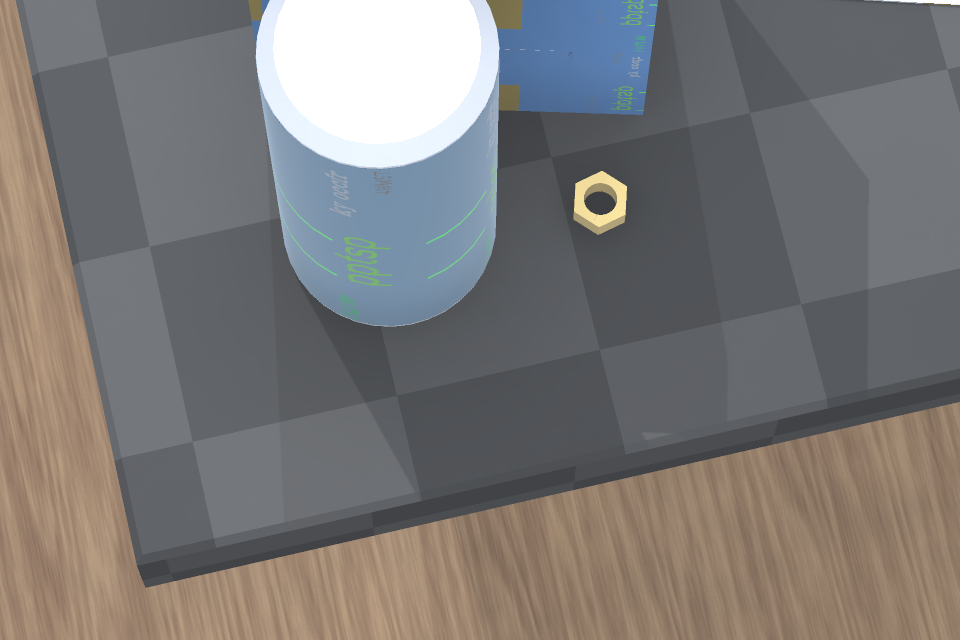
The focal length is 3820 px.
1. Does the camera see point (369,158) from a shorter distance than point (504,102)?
Yep.
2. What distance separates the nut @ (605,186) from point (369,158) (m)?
0.143 m.
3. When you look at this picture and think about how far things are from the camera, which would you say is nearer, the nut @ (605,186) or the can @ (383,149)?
The can.
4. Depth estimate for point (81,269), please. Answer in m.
0.952 m.
